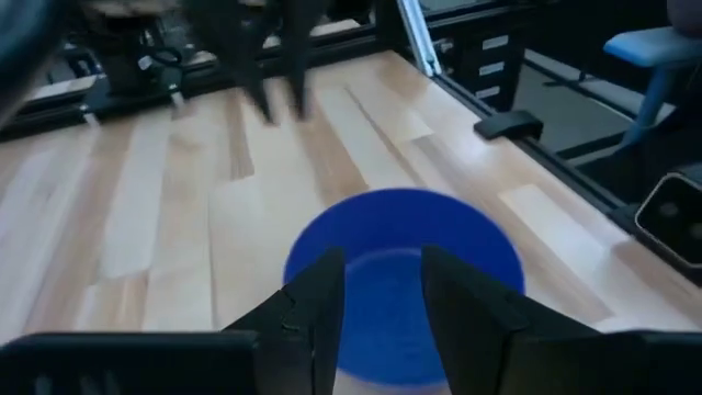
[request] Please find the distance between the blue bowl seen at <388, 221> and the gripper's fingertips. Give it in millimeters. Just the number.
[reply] 131
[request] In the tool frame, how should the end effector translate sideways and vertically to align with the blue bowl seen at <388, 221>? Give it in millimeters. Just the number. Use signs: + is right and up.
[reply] (13, -39)
